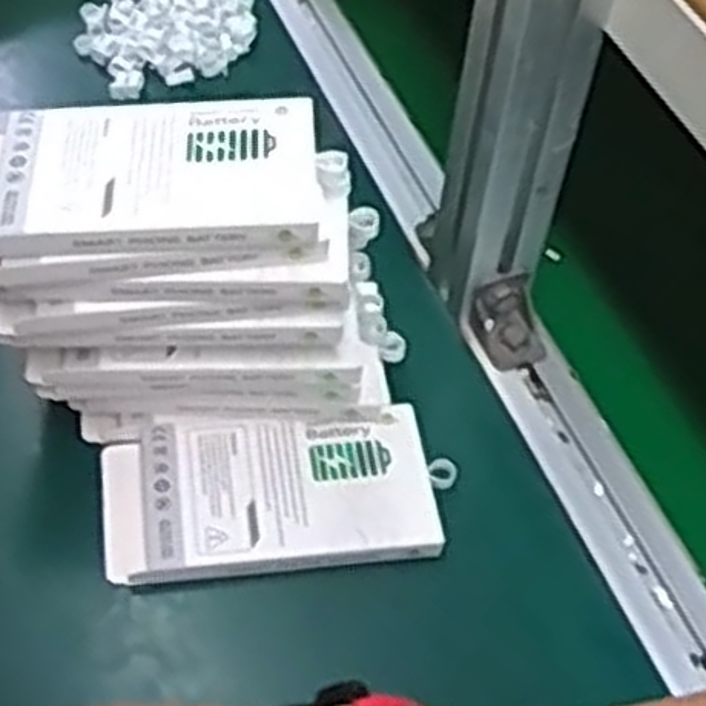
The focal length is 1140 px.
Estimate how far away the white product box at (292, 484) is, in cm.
53.8
